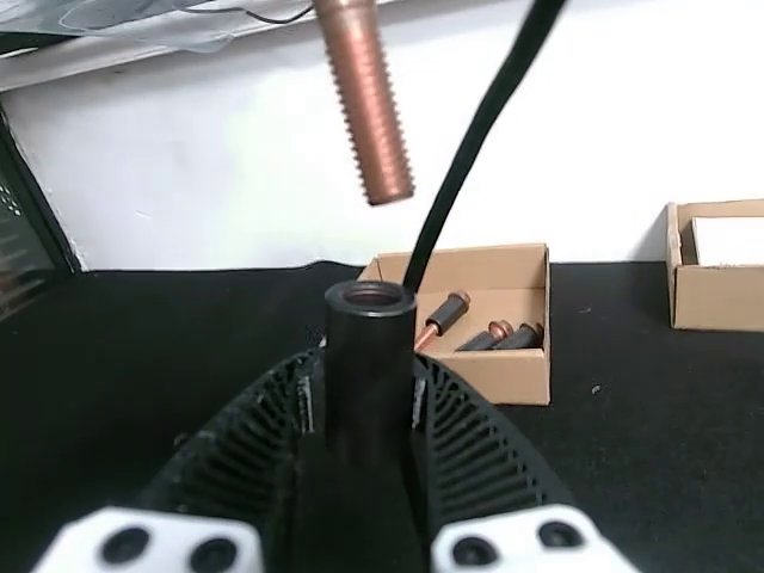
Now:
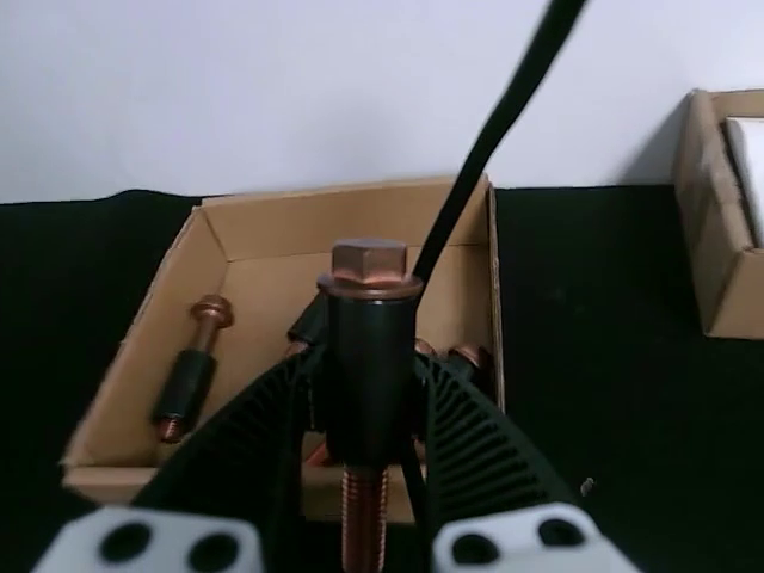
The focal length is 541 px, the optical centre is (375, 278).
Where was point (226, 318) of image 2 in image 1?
hidden
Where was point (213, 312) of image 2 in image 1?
hidden
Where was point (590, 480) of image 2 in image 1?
[583, 393]
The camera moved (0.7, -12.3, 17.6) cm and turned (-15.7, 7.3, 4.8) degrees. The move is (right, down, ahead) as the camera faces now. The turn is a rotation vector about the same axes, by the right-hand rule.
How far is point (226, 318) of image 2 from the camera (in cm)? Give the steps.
In image 1: hidden, so can't triangulate
Depth by eye ≈ 34.9 cm
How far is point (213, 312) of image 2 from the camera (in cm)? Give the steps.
In image 1: hidden, so can't triangulate
Depth by eye ≈ 34.4 cm
